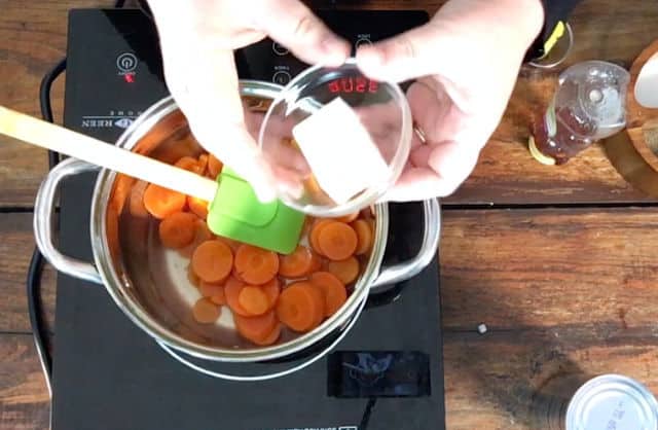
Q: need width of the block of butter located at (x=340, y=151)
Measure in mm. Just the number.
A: 42
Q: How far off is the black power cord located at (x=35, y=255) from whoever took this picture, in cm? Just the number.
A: 81.1
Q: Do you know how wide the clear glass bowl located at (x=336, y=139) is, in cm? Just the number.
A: 8.8
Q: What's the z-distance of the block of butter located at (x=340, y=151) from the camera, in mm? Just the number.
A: 706
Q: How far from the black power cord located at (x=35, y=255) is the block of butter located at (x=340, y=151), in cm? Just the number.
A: 24.4
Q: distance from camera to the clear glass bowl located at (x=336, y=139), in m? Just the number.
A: 0.708
